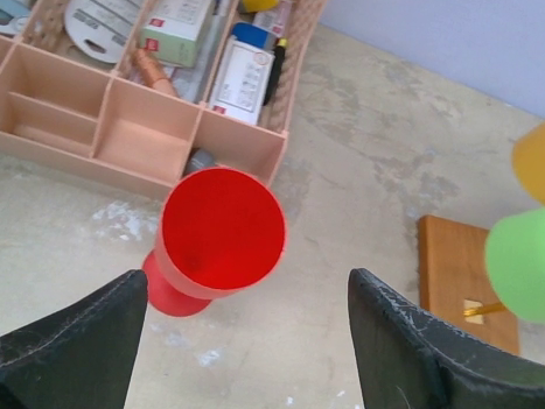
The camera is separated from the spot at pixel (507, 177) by 632mm.
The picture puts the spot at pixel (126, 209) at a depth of 440mm.
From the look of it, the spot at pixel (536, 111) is 703mm from the camera.
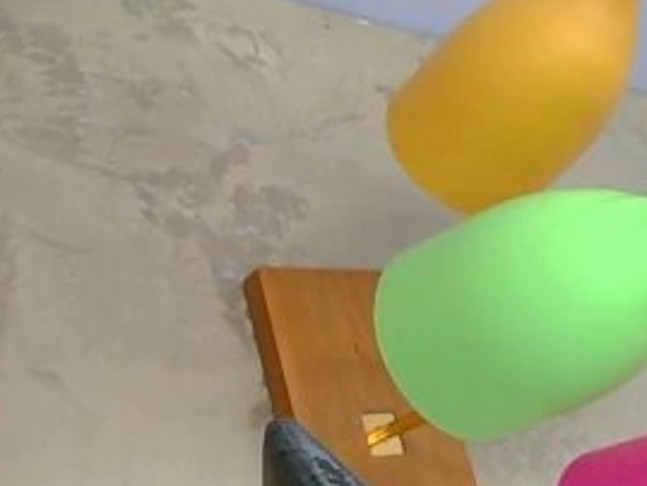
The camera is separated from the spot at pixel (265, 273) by 559mm.
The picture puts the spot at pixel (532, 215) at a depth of 327mm.
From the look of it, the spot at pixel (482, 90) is 403mm from the camera.
